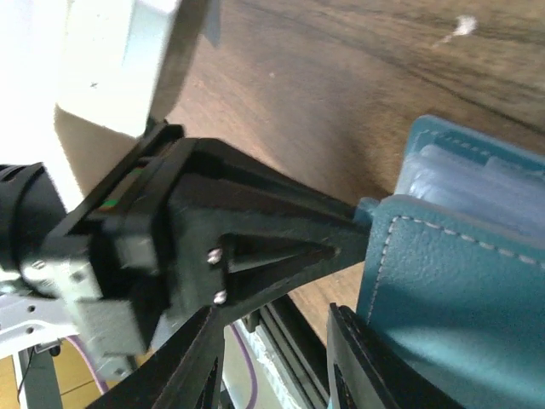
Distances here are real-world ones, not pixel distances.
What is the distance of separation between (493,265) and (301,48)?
12.6cm

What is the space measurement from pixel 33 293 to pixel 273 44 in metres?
0.159

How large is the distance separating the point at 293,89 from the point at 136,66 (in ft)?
0.325

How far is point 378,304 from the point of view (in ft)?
0.256

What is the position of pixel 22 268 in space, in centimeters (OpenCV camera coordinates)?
(-9.1, 2.4, 12.1)

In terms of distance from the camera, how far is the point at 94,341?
103 mm

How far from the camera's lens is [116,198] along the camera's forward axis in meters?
0.104

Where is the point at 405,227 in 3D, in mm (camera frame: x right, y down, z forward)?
(28, 5, 69)

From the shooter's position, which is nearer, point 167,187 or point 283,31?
point 167,187

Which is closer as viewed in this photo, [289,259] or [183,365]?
[183,365]

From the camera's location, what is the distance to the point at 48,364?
789 mm

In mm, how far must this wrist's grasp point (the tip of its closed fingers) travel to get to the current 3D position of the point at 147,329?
45

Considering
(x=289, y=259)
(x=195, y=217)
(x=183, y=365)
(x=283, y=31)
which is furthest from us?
(x=283, y=31)

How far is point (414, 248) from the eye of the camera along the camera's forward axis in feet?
0.226

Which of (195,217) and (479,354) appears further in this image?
(195,217)

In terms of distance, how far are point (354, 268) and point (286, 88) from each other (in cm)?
10.0

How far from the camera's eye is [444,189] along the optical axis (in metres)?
0.085

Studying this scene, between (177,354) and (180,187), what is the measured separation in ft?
0.189

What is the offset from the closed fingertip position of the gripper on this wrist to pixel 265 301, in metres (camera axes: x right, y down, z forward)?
(-0.004, 0.005, 0.041)

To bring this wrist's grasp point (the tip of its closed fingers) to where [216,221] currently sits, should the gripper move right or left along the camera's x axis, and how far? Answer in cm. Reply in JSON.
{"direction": "left", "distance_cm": 1.9}

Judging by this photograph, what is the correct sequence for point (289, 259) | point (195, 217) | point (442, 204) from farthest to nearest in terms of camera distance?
1. point (289, 259)
2. point (195, 217)
3. point (442, 204)

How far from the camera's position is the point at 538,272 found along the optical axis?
64mm

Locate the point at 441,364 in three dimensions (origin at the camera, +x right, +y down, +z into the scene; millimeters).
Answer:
(35, 33, 68)

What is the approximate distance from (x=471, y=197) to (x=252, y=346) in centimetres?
35.2

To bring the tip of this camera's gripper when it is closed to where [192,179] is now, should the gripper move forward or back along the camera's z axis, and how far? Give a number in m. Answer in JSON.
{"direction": "forward", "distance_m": 0.019}

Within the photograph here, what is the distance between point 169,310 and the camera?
0.126 metres

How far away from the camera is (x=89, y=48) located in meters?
0.081
